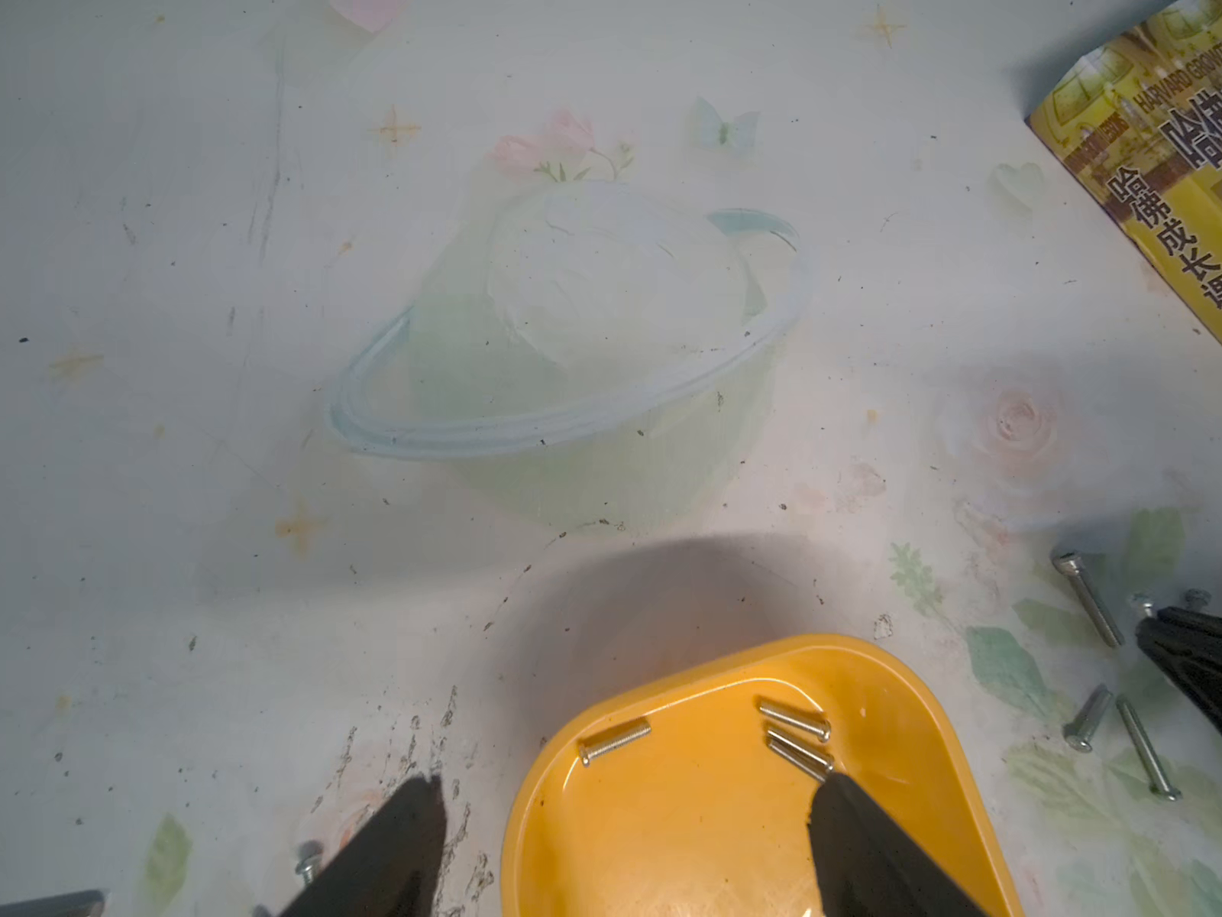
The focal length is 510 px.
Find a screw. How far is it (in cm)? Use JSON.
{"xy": [1081, 727], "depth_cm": 25.7}
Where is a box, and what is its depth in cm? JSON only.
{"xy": [1209, 122], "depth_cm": 30.6}
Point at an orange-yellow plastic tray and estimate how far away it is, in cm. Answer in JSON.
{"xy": [669, 829], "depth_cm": 22.6}
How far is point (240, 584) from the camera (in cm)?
23.3
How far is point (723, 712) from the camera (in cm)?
23.9
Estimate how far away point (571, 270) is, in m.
0.284
